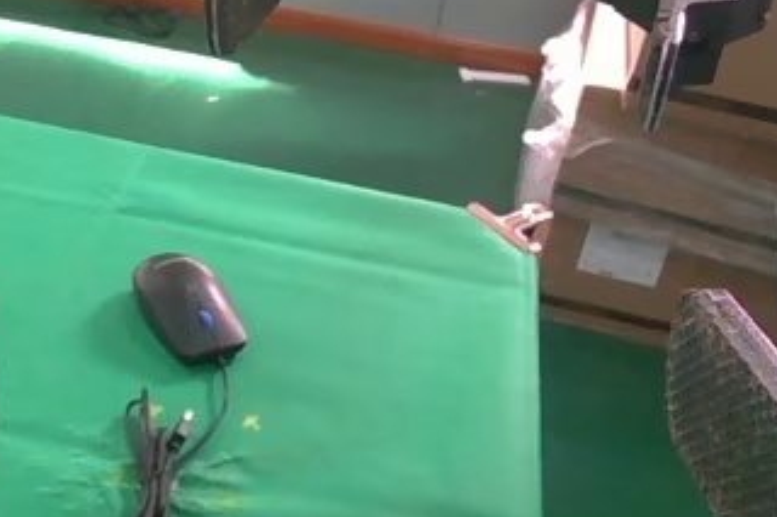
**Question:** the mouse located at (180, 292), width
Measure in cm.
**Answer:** 5.7

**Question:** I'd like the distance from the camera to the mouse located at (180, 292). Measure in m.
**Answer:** 0.734

